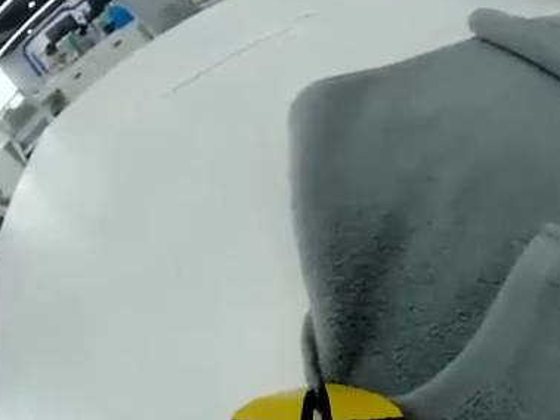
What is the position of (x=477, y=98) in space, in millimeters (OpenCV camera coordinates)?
(125, -78, 167)

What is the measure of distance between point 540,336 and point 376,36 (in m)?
0.338

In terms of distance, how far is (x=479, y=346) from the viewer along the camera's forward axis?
0.318 ft

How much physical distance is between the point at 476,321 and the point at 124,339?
0.197 metres

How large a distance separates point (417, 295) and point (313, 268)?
4.9 centimetres

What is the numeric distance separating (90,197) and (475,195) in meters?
0.359

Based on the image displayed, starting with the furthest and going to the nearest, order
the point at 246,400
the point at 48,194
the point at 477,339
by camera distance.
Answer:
the point at 48,194 → the point at 246,400 → the point at 477,339

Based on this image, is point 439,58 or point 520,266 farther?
point 439,58

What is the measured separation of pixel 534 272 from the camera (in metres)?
0.100

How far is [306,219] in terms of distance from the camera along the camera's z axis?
0.164 metres

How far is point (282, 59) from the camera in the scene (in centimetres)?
33.7

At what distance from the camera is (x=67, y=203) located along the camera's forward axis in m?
0.341

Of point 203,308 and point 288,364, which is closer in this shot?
point 288,364

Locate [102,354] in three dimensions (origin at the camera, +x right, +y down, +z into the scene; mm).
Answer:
(-122, 91, 171)

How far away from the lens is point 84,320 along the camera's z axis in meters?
0.197

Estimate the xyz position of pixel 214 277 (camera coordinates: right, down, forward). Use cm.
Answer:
(-3.7, 3.7, 17.4)

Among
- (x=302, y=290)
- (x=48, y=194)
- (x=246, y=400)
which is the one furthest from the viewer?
(x=48, y=194)

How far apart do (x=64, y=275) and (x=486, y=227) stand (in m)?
0.332

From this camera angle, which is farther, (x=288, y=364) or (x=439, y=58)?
(x=439, y=58)

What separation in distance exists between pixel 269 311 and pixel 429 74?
0.625 feet

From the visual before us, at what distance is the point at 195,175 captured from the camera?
245mm

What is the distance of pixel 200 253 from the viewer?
18.9cm

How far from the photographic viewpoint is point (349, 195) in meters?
0.162
